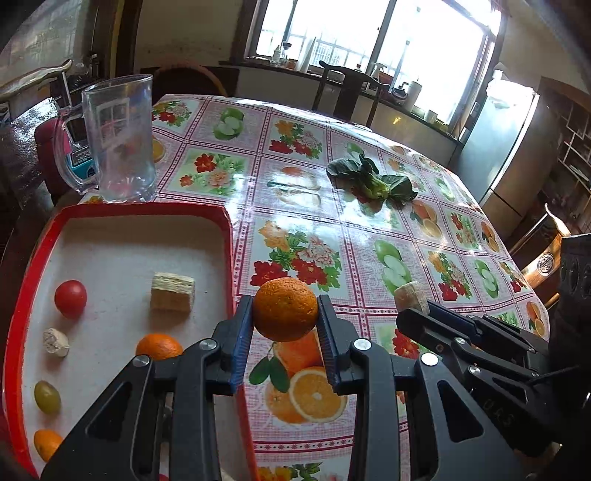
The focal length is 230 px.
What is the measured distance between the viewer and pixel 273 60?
116.8cm

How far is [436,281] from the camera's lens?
0.26 meters

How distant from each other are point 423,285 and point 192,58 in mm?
1770

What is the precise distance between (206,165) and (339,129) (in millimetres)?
286

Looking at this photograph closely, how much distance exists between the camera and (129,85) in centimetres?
13.6

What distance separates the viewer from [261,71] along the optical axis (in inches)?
46.63

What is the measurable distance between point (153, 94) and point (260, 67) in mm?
823

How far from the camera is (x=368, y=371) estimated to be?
6.3 cm

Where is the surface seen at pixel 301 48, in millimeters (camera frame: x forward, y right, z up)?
(1123, 123, 1316)

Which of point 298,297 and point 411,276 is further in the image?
point 411,276

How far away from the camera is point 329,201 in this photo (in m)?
0.32

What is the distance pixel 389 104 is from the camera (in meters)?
1.23

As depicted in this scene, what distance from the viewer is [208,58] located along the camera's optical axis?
3.628 feet

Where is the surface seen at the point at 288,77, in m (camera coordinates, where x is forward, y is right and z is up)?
(1.201, 0.032, 1.071)

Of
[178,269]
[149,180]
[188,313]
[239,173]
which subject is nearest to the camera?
[188,313]

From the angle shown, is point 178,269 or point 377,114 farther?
point 377,114

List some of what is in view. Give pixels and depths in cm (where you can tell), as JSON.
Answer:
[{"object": "glass mug", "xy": [118, 136]}, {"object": "leafy greens", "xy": [373, 182], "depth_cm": 33.4}, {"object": "red tray", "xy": [226, 236], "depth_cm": 20.6}]

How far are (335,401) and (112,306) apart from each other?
0.650ft
